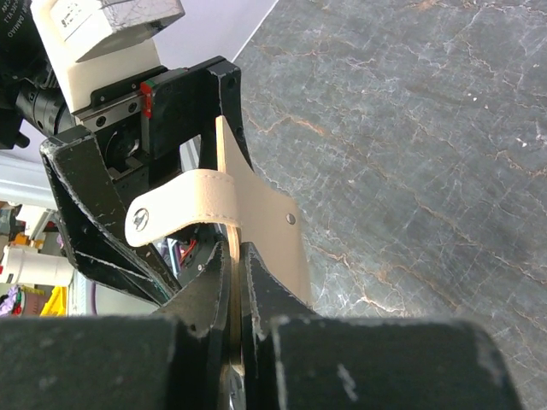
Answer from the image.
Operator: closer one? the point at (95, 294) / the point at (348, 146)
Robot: The point at (348, 146)
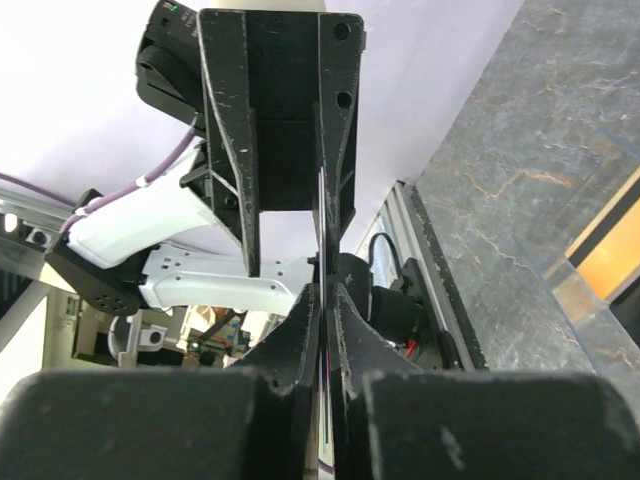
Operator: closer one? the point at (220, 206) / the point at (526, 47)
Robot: The point at (220, 206)
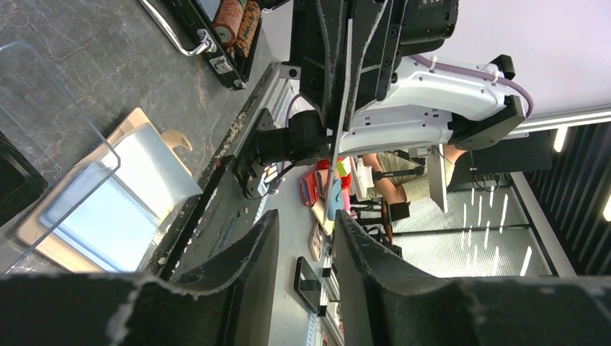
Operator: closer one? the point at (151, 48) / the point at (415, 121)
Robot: The point at (151, 48)
